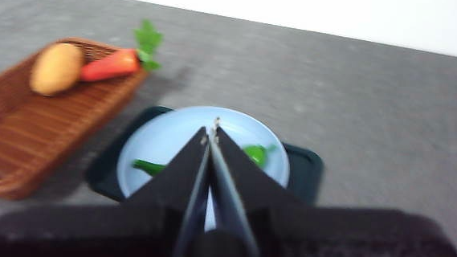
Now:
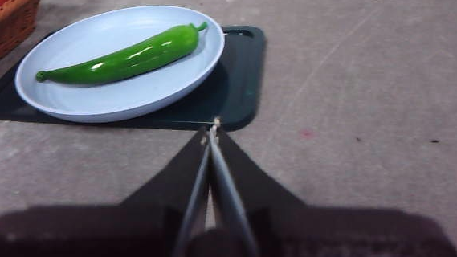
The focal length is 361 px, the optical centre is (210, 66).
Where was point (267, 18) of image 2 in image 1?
[328, 142]
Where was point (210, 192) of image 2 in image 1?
on the gripper
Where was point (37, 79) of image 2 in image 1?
[134, 165]
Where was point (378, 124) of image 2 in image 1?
out of view
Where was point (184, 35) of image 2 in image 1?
[254, 157]
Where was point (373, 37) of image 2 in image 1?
[421, 196]
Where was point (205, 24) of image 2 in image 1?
[271, 145]
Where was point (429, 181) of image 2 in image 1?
out of view
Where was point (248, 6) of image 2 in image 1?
[314, 121]
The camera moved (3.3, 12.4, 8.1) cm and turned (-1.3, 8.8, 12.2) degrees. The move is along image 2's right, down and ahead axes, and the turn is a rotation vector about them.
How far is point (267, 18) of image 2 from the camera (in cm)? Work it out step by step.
Match in image 1: (328, 142)
Lens distortion: small
With the camera's turn undone = (328, 142) rotated by (1.3, -8.8, -12.2) degrees = (281, 111)
Shift in y = 111 - 18 = 93 px
Pixels from centre = 111 - 66 = 45 px
Depth = (focal length * move down - pixels from centre * move ahead) / shift = (361 * 12.4 - 45 * 8.1) / 93 = (4476.4 - 364.5) / 93 = 4111.9 / 93 = 44.2 cm
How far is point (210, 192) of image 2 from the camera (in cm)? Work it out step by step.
Match in image 1: it moves with the camera, so can't triangulate
Depth ≈ 12.5 cm
